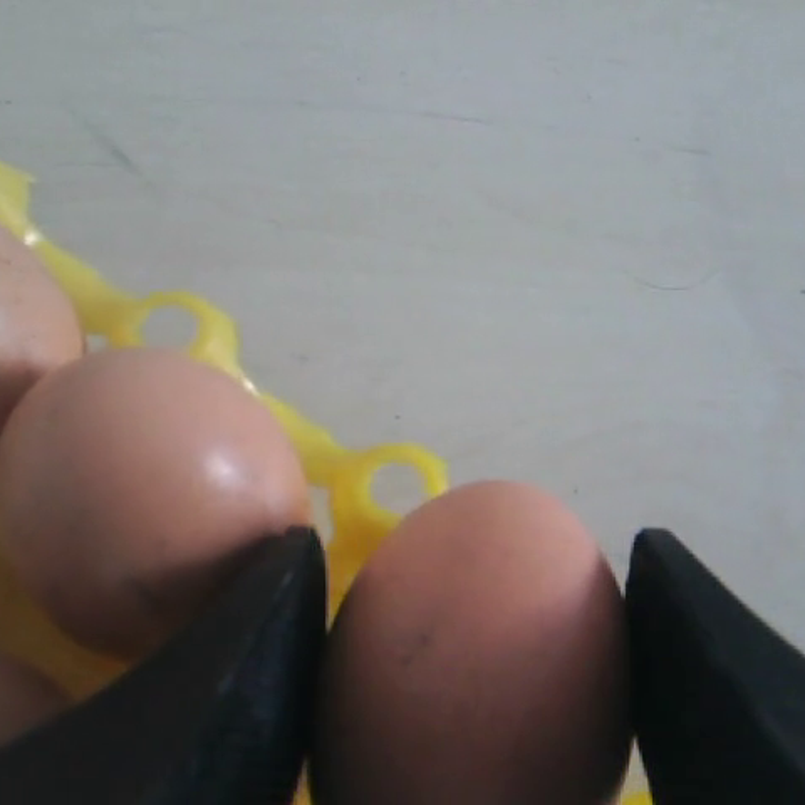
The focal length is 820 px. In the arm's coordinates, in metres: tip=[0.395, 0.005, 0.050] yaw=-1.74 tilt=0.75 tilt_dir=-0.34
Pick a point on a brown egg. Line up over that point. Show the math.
Brown egg: at (470, 656)
Spot straight below the gripper: (477, 585)
Gap right in the picture ~ -0.005 m
Gap up in the picture ~ -0.011 m
Picture right, in the arm's axes = (cos(yaw), sin(yaw)) = (cos(-1.74), sin(-1.74)) = (-0.168, -0.986)
Picture up, in the arm's axes = (-sin(yaw), cos(yaw)) = (0.986, -0.168)
Move = gap right * picture right + gap up * picture up = -0.005 * (-0.168, -0.986) + (-0.011) * (0.986, -0.168) = (-0.010, 0.007) m
Target = tip + move = (0.395, 0.005) + (-0.010, 0.007) = (0.385, 0.012) m
Length of the move = sqrt((-0.010)**2 + 0.007**2) = 0.012 m
Already lined up (within 0.02 m)? 0.012 < 0.02, so yes
